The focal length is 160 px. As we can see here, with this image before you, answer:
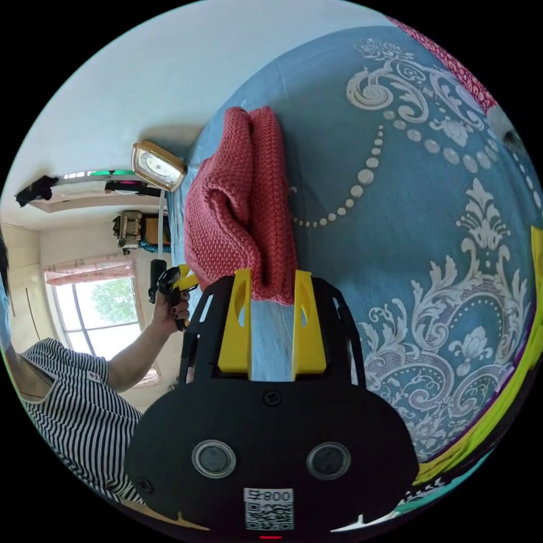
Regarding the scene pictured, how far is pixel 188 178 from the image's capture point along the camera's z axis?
0.725 m

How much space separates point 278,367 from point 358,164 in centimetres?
40.8

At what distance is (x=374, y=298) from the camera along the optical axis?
0.176 m

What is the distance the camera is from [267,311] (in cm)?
33.9

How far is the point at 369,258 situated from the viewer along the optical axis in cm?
17.8

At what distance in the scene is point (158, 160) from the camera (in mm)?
656

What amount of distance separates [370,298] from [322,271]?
0.081 metres

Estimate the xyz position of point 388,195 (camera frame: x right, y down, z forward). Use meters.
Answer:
(0.140, -0.098, 0.147)

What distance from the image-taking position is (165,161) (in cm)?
63.4

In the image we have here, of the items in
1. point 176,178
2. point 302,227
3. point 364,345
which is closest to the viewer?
point 364,345

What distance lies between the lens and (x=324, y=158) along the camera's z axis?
0.660 feet

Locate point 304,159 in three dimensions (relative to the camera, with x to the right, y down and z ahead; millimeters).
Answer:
(54, -201, 227)

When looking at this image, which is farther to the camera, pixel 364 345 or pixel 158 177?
pixel 158 177

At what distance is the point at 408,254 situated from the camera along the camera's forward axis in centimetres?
14.0

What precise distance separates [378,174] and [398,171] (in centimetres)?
2.8

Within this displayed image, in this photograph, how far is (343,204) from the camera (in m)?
0.195

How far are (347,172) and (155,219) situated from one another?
10.141 ft

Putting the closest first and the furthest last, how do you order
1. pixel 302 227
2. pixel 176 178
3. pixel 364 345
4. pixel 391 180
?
pixel 391 180 < pixel 364 345 < pixel 302 227 < pixel 176 178

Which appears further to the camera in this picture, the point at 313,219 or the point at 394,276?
the point at 313,219

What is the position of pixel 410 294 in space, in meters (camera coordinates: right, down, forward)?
(0.159, 0.022, 0.142)

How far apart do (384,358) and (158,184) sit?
4.966ft

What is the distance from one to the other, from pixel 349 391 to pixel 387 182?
0.714 feet

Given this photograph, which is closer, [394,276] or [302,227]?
[394,276]
